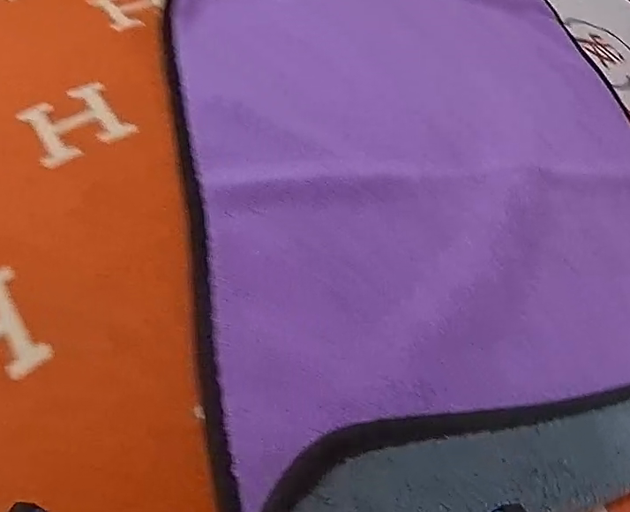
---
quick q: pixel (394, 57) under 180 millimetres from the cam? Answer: no
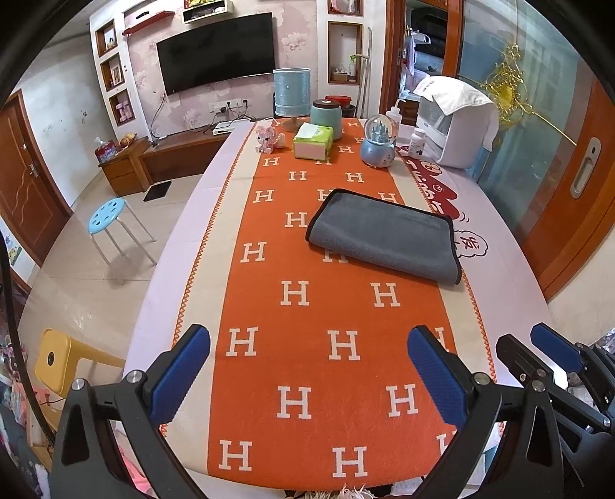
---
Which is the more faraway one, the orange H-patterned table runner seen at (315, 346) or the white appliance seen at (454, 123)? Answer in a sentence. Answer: My answer is the white appliance.
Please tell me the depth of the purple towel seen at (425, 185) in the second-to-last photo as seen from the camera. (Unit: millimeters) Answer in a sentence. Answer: It's 244 millimetres away.
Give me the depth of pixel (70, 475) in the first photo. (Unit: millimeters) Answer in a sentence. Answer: Its depth is about 155 millimetres.
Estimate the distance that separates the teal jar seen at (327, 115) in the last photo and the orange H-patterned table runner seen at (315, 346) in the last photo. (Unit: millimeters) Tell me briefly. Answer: Somewhere around 683 millimetres.
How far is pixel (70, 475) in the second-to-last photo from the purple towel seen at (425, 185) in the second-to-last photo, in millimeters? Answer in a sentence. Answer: My estimate is 189 millimetres.
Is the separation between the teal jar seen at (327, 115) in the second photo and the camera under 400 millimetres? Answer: no
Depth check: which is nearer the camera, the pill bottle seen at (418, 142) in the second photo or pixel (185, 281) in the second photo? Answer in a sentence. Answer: It's pixel (185, 281) in the second photo.
